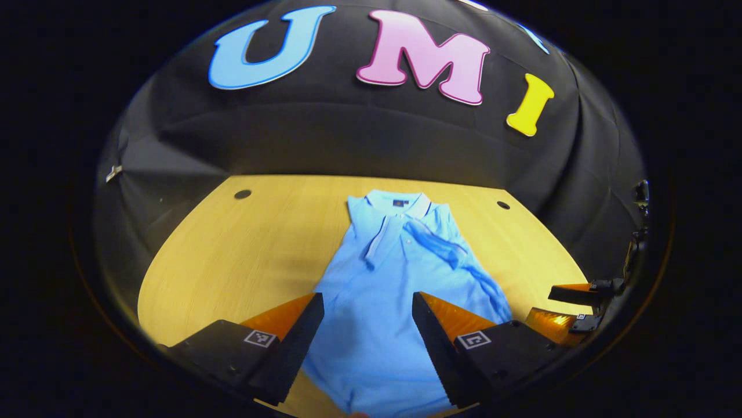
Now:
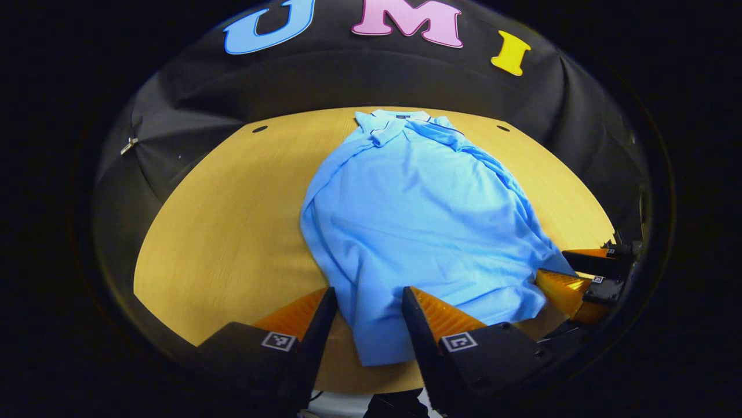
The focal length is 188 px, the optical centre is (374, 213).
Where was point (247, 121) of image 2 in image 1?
[232, 173]
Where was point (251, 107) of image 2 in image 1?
[236, 158]
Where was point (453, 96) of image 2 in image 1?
[456, 168]
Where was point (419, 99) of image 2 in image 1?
[419, 171]
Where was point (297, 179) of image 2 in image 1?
hidden
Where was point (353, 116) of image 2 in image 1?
[344, 197]
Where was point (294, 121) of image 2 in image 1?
[280, 190]
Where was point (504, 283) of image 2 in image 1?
hidden
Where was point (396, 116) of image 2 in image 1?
[393, 201]
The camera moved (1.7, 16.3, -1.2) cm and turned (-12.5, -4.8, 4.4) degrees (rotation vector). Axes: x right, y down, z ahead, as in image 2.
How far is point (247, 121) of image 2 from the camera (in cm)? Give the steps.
Same point in image 1: (232, 173)
Lens distortion: too large to triangulate
Depth by eye ~ 49.8 cm
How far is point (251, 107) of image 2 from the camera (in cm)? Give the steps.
Same point in image 1: (236, 158)
Lens distortion: too large to triangulate
Depth by eye ~ 44.0 cm
